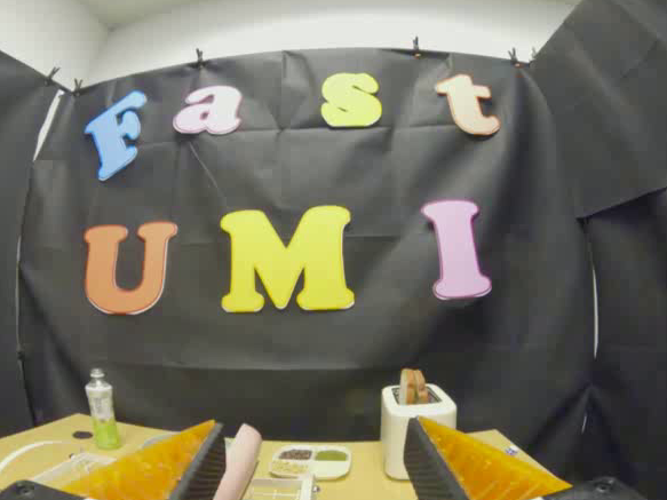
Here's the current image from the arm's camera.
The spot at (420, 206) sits 0.964 meters from the camera.
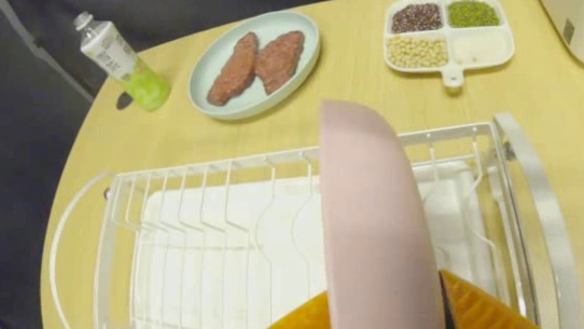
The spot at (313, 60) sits 0.444 meters from the camera.
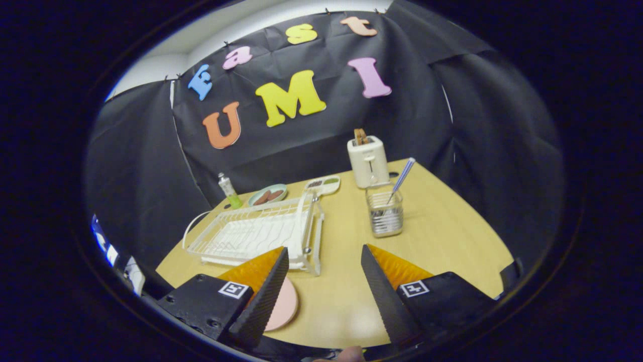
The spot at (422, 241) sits 0.291 meters from the camera.
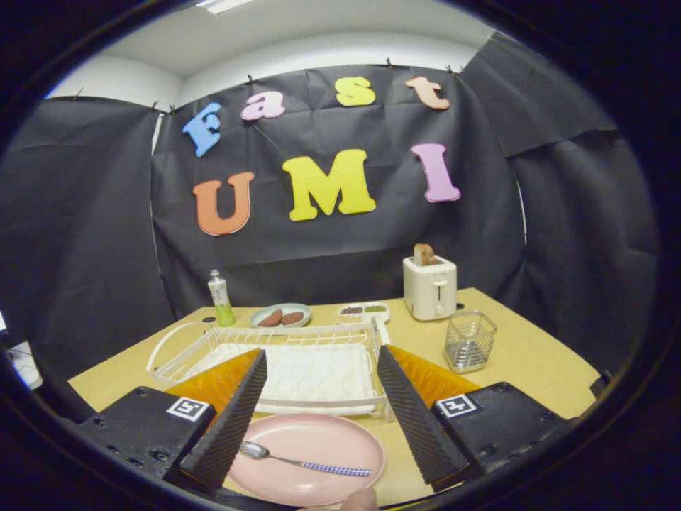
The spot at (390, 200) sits 0.856 meters from the camera.
